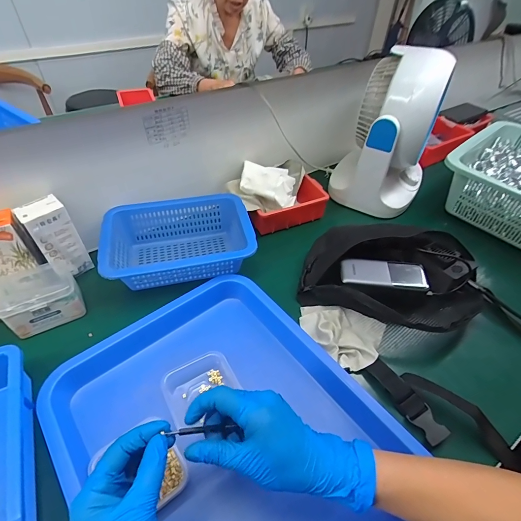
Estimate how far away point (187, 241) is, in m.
0.494
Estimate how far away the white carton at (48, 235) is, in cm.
48.1
